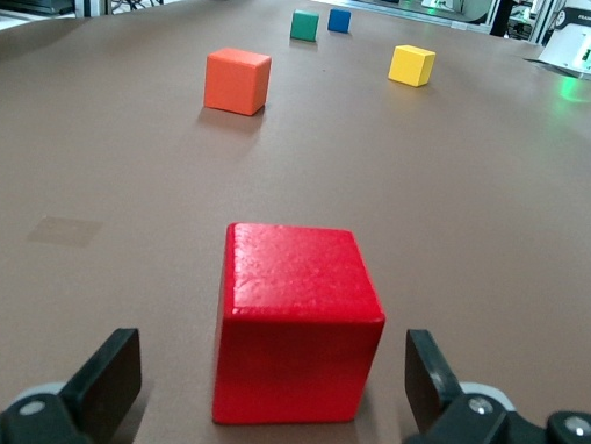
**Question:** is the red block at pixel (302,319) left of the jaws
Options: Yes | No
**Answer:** No

